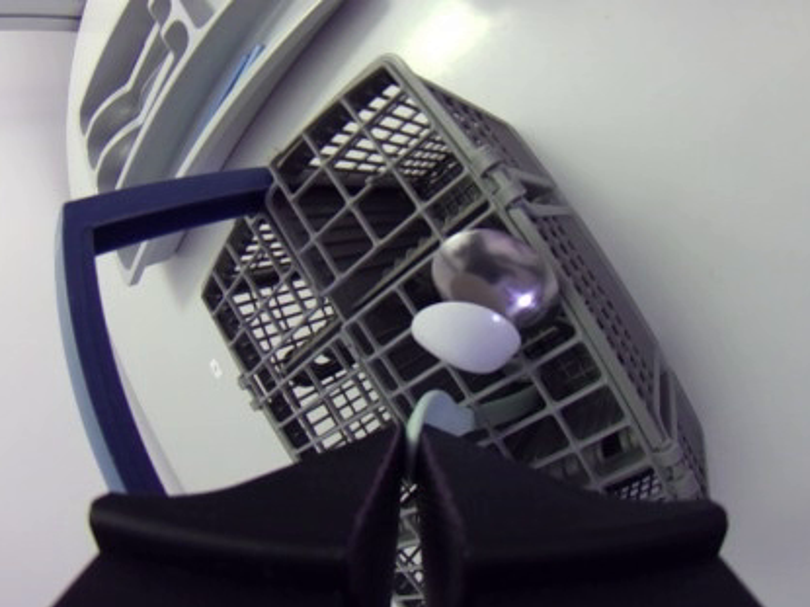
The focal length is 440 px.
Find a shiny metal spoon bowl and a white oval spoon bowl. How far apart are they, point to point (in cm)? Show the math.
Shiny metal spoon bowl: at (494, 266), depth ≈ 10.5 cm
White oval spoon bowl: at (467, 336), depth ≈ 10.7 cm
Offset across the image ≈ 1.8 cm
Depth offset = 10.7 − 10.5 = 0.2 cm
Distance = √(offset across the image² + depth offset²) = √(1.8² + 0.2²) = 1.8 cm
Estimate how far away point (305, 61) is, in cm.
28.2
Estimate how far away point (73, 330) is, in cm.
7.9
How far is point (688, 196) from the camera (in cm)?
18.5
